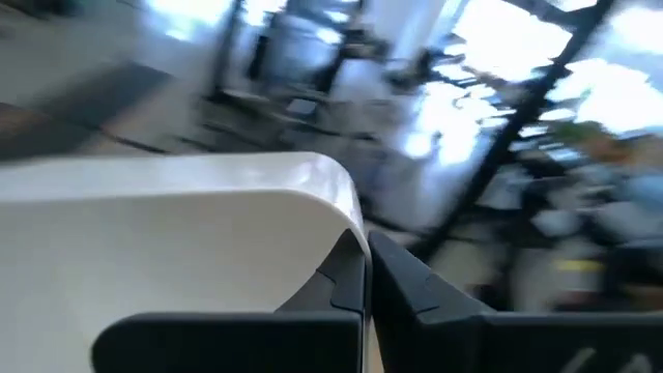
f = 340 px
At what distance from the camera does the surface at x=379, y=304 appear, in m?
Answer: 0.09
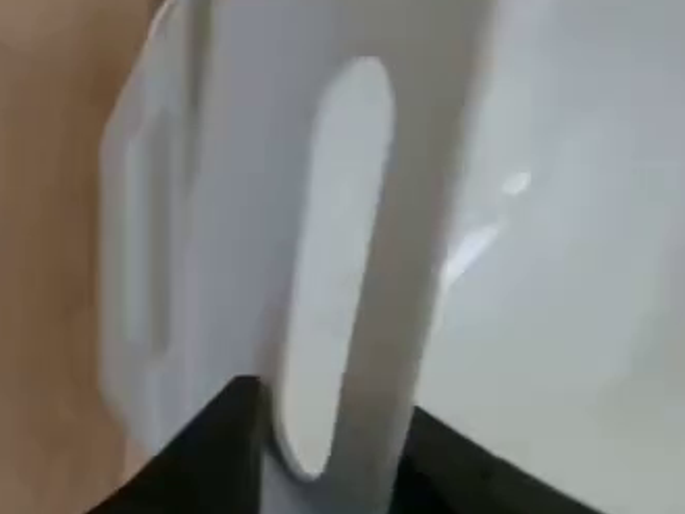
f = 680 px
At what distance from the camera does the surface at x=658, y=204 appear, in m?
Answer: 0.23
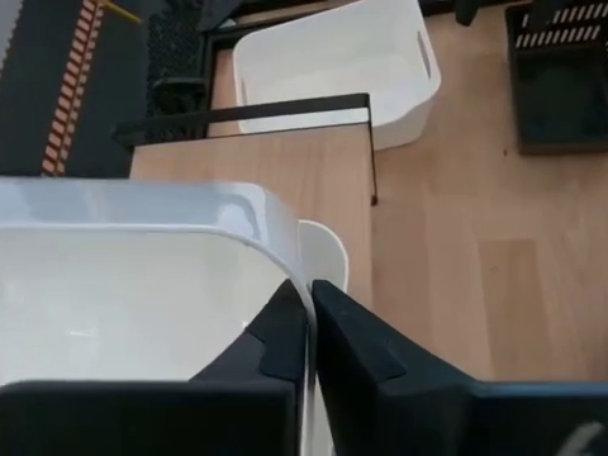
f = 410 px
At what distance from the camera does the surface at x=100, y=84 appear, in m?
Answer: 1.64
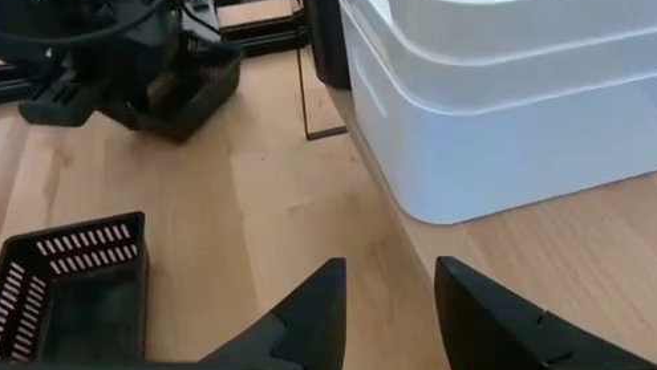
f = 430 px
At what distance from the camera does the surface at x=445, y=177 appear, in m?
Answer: 0.20
